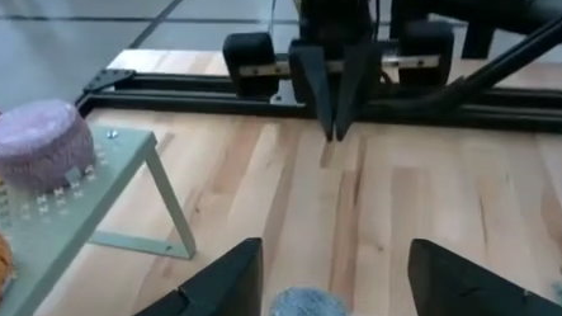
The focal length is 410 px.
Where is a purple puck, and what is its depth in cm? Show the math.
Location: (36, 141)
Opposite edges: (12, 109), (67, 183)
Size in the image = sqrt((67 - 12)^2 + (183 - 109)^2) = 92 px
Physical size ≈ 6.0 cm
Depth = focal length * physical size / size in the image = 410 * 6.0 / 92 = 26.7 cm
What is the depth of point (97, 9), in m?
3.027
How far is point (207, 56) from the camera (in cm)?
72.2
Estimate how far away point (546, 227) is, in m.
0.427
